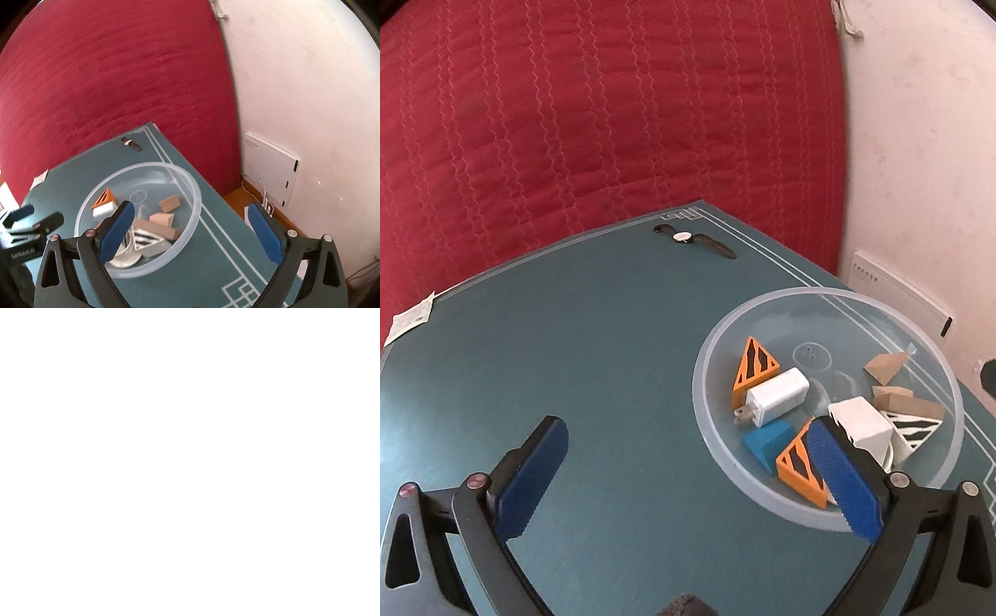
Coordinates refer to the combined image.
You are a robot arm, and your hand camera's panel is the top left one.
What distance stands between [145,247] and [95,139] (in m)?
0.631

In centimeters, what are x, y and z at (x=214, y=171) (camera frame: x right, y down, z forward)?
(15.2, 6.6, 93.2)

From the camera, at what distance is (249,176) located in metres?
0.976

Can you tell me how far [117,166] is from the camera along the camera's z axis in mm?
380

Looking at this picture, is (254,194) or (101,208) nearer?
(101,208)

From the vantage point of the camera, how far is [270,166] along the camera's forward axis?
0.721 metres

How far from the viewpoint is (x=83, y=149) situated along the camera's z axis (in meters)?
0.578

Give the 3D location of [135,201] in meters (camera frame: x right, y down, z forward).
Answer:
(-0.100, 0.075, 0.251)

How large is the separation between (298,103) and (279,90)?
10.6 centimetres

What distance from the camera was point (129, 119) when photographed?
0.622 m

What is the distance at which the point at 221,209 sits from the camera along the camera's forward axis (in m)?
0.208

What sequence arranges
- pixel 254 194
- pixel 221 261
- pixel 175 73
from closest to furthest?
pixel 221 261
pixel 175 73
pixel 254 194

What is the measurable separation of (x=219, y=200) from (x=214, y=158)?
2.232 feet

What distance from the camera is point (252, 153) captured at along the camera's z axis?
838 mm

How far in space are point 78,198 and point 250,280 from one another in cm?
40.4

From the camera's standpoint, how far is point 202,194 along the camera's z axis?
241 millimetres
